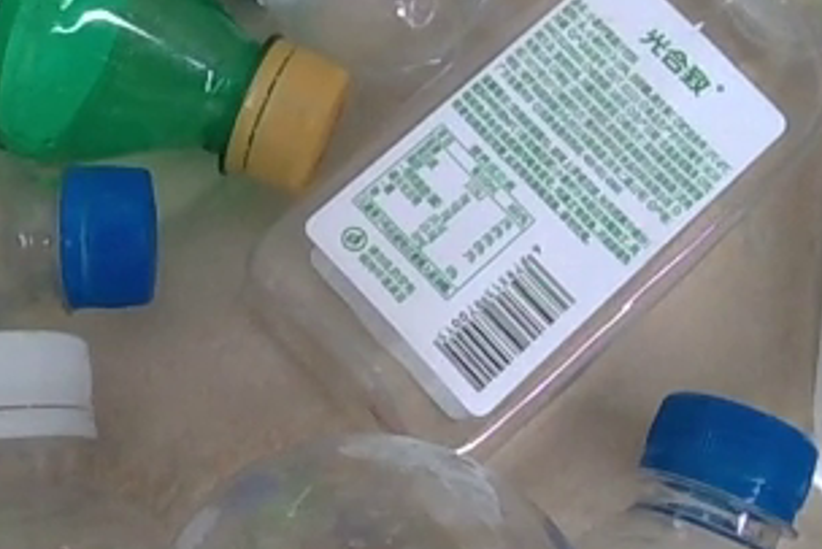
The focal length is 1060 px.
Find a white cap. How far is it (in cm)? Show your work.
Location: (9, 385)
Edges: (7, 334), (15, 439)
Size in the image = sqrt((15 - 7)**2 + (439 - 334)**2) = 105 px
Actual size ~ 2.0 cm
Depth = focal length * actual size / size in the image = 1060 * 2.0 / 105 = 20.2 cm
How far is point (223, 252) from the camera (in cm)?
25.2
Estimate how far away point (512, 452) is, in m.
0.242
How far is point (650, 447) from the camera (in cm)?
21.8
